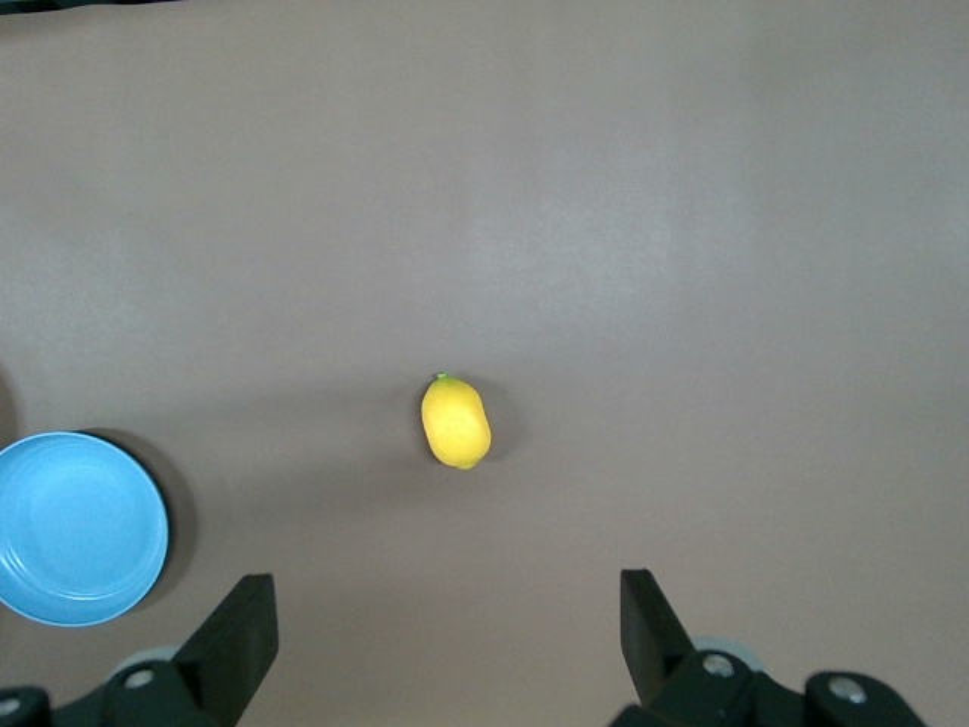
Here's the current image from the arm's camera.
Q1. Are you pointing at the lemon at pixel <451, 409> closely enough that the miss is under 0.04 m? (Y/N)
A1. Y

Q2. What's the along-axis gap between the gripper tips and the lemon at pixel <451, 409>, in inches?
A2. Roughly 14.6 in.

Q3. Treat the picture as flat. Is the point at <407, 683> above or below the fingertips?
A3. Below.

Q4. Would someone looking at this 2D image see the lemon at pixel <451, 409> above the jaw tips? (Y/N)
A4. Y.

